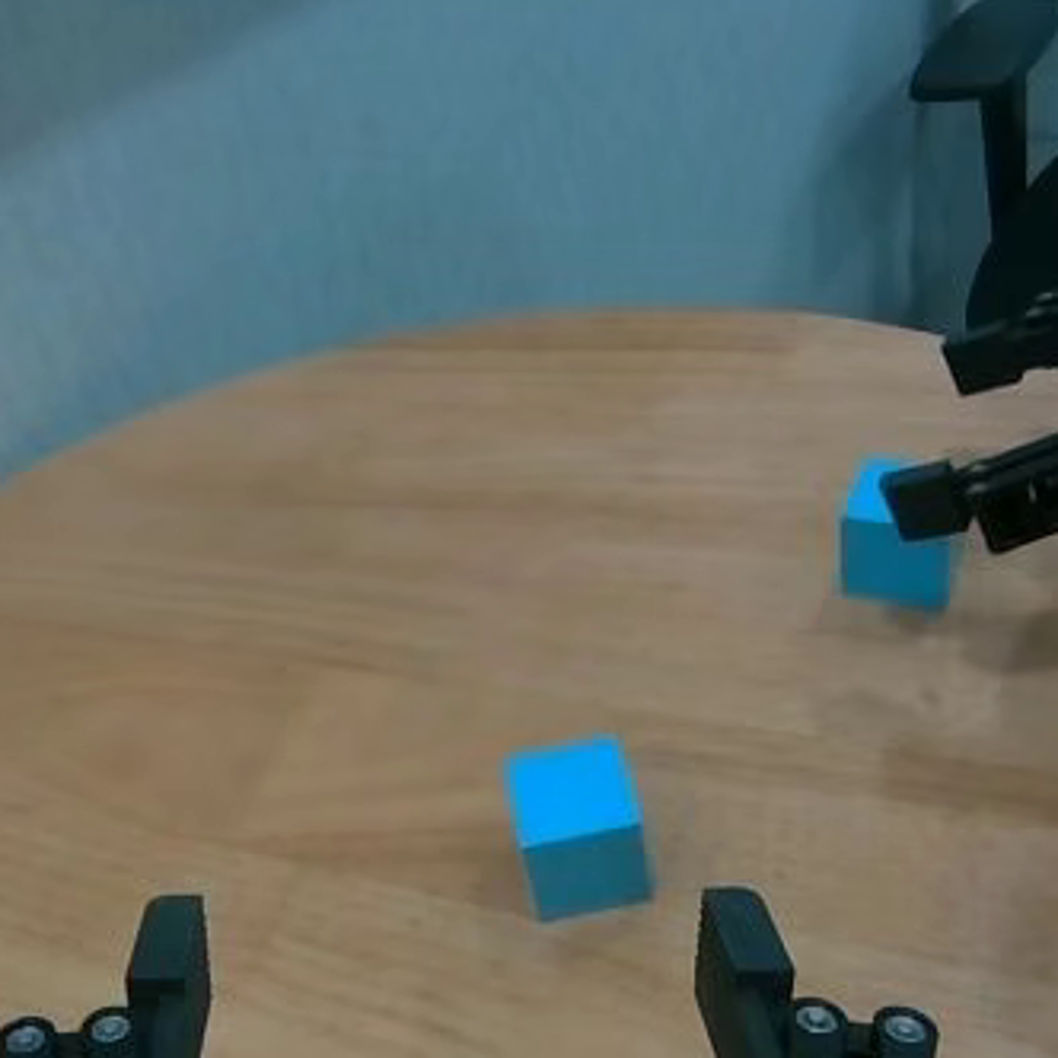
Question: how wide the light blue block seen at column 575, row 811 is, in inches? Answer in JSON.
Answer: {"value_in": 1.2}

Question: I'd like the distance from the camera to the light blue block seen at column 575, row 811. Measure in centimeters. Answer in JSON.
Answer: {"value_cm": 30.4}

